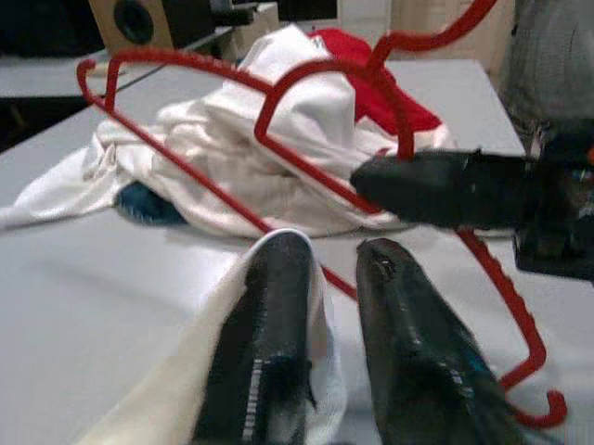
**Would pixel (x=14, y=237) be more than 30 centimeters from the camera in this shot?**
Yep.

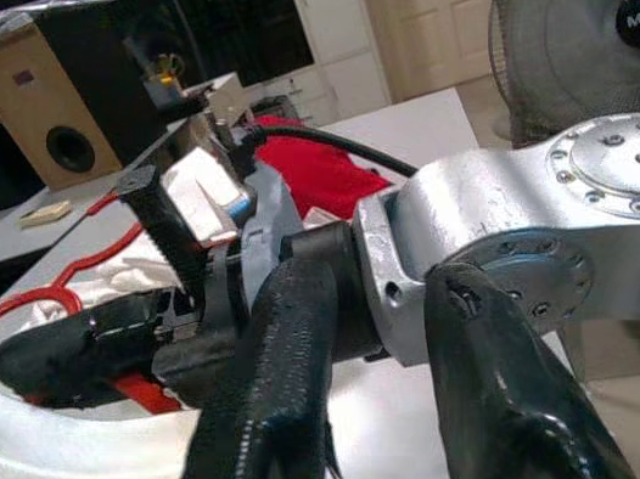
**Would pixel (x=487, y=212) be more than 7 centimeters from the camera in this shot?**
Yep.

